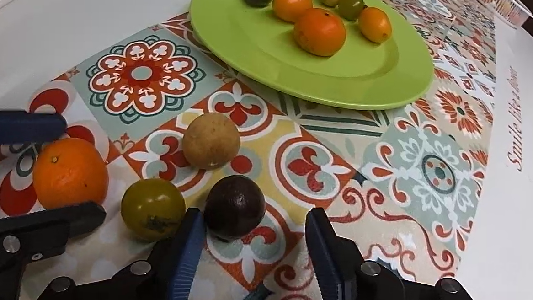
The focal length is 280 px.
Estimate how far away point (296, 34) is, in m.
0.20
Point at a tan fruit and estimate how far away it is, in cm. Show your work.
Pixel: (211, 140)
Edge pixels: (184, 157), (235, 125)
Span in pixels = √((235 − 184)² + (157 − 125)²) = 60 px
True span ≈ 2.9 cm
Distance = focal length × true span / span in pixels = 280 × 2.9 / 60 = 13.5 cm
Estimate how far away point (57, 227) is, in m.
0.09
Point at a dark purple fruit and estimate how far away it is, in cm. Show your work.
Pixel: (234, 206)
Edge pixels: (228, 176), (240, 238)
Span in pixels = √((240 − 228)² + (238 − 176)²) = 63 px
True span ≈ 2.8 cm
Distance = focal length × true span / span in pixels = 280 × 2.8 / 63 = 12.4 cm
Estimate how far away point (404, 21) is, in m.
0.25
